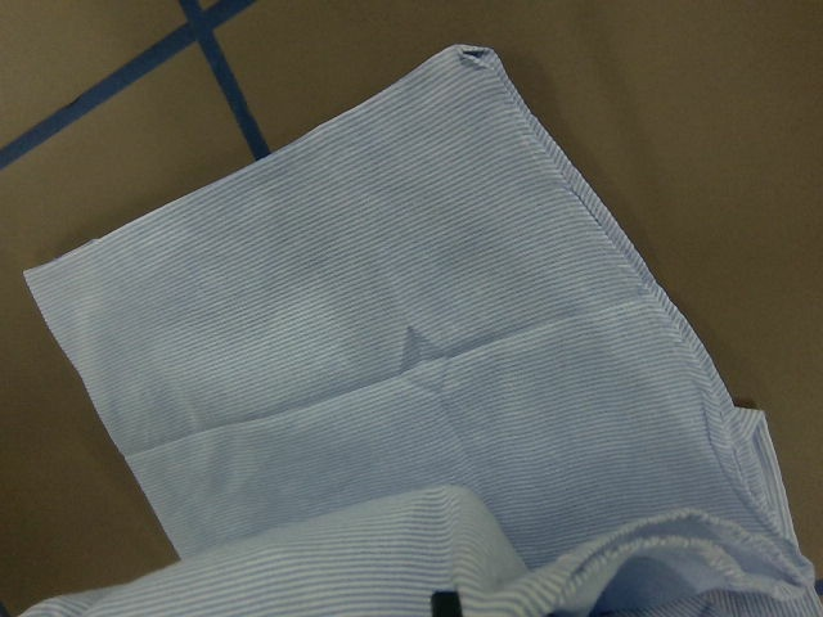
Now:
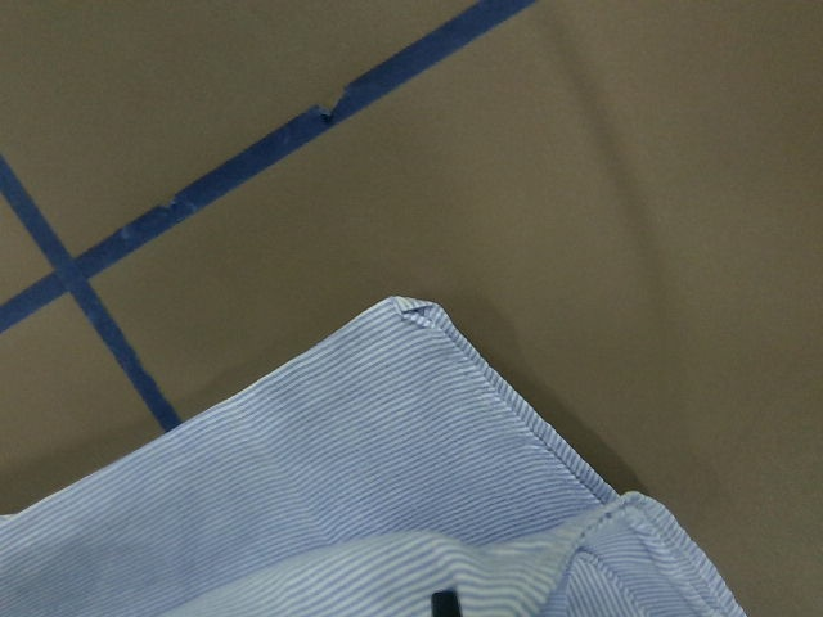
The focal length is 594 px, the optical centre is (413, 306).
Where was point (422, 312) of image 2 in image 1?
[479, 56]
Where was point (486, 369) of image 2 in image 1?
[528, 113]
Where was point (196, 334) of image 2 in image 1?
[294, 79]
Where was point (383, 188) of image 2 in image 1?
out of view
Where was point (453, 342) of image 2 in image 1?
[502, 83]
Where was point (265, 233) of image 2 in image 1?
out of view
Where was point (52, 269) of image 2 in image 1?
[186, 20]
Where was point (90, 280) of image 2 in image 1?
[214, 31]
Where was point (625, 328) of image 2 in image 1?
[651, 81]
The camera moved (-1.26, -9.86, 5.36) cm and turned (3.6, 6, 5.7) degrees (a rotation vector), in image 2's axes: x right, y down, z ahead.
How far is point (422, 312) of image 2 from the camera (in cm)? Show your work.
Match in image 1: (479, 56)
Lens distortion: small
With the camera's turn undone = (479, 56) rotated by (-3.6, -6, -5.7) degrees = (393, 98)
Shift in y = 98 - 312 = -214 px
Pixels from centre = 98 - 306 = -208 px
Depth = (focal length × move down - pixels from centre × move ahead) / shift = (594 × (-9.86) - (-208) × 5.36) / (-214) = (-5856.84 - (-1114.88)) / (-214) = -4741.96 / (-214) = 22.2 cm
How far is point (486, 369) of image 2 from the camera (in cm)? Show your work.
Match in image 1: (528, 113)
Lens distortion: small
With the camera's turn undone = (528, 113) rotated by (-3.6, -6, -5.7) degrees = (446, 149)
Shift in y = 149 - 369 = -220 px
Pixels from centre = 149 - 306 = -157 px
Depth = (focal length × move down - pixels from centre × move ahead) / shift = (594 × (-9.86) - (-157) × 5.36) / (-220) = (-5856.84 - (-841.52)) / (-220) = -5015.32 / (-220) = 22.8 cm
